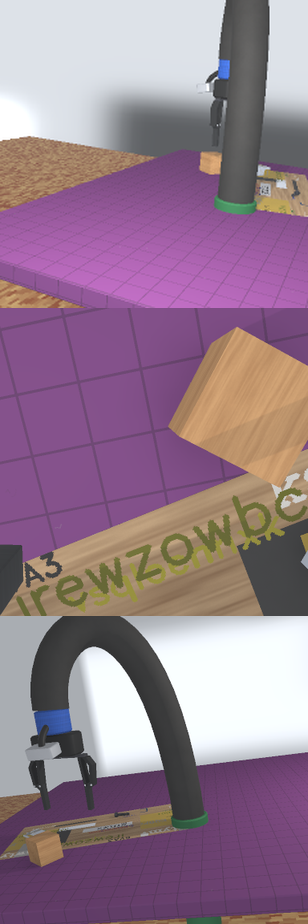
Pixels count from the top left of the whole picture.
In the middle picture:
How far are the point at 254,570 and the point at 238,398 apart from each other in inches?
4.97

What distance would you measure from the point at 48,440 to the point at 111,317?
0.080 m

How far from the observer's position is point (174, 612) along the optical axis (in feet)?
0.814

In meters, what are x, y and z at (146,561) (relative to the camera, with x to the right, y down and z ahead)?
(-0.005, 0.063, 0.241)

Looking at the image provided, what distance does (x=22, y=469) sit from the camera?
22.6cm

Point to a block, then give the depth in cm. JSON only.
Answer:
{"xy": [252, 406], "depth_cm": 17.3}

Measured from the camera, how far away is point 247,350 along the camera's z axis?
0.169 m

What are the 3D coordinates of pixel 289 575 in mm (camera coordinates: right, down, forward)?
(87, 73, 248)

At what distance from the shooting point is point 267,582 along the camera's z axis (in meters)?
0.248

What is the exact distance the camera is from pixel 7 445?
0.732 feet

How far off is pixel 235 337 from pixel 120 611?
0.180m

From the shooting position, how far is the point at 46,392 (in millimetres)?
219

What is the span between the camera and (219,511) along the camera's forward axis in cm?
23.8

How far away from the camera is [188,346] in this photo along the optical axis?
0.219 m
